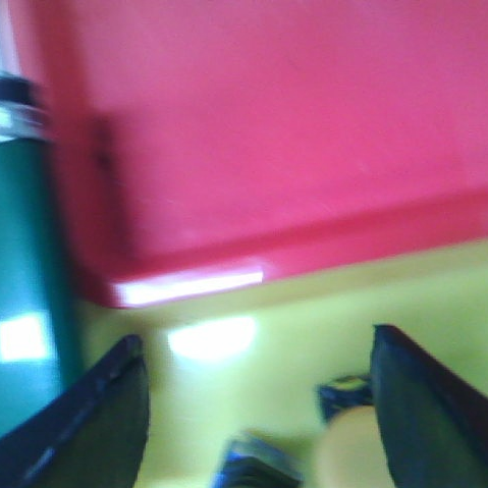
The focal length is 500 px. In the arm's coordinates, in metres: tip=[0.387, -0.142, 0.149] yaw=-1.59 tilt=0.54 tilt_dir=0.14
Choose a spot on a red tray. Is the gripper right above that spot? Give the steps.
Red tray: pixel (247, 143)
Where the gripper would land: (291, 343)
Offset right in the picture ≈ -0.019 m
Offset up in the picture ≈ 0.102 m
Picture right, in the arm's axes = (cos(yaw), sin(yaw)) = (cos(-1.59), sin(-1.59)) = (-0.019, -1.000)
Picture up, in the arm's axes = (-sin(yaw), cos(yaw)) = (1.000, -0.019)
Move = offset right · picture right + offset up · picture up = -0.019 · (-0.019, -1.000) + 0.102 · (1.000, -0.019) = (0.102, 0.017) m
Target = tip + move = (0.387, -0.142) + (0.102, 0.017) = (0.489, -0.125) m
Length of the move = √(0.102² + 0.017²) = 0.103 m
Lined up (within 0.02 m)? 0.103 ≥ 0.02, so no
